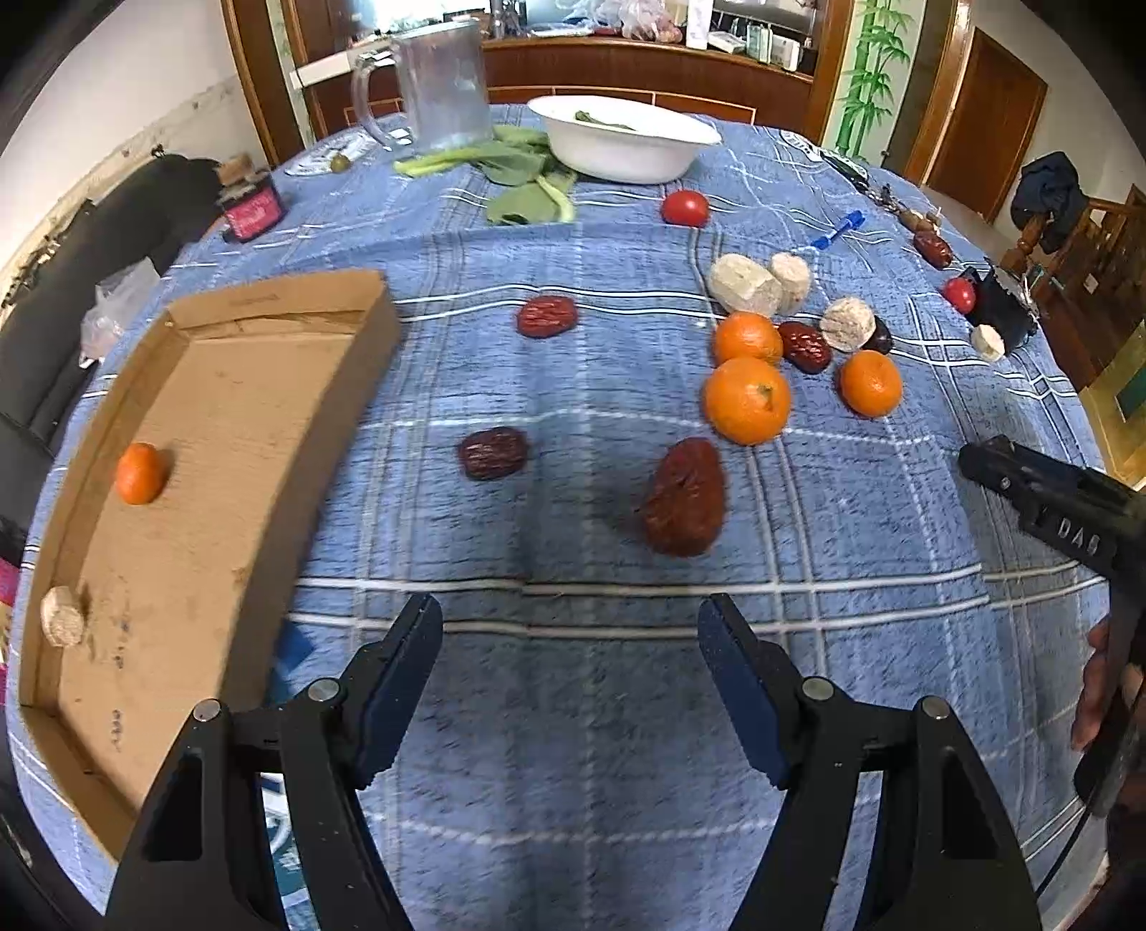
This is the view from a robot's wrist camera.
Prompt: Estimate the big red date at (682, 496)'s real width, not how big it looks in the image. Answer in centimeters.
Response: 2.7

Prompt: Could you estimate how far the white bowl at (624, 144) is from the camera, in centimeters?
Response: 23.7

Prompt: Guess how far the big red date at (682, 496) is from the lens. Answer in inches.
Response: 5.5

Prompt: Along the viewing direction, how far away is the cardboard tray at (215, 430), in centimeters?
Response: 17.9

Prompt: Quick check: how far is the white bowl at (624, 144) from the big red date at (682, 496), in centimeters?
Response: 25.7

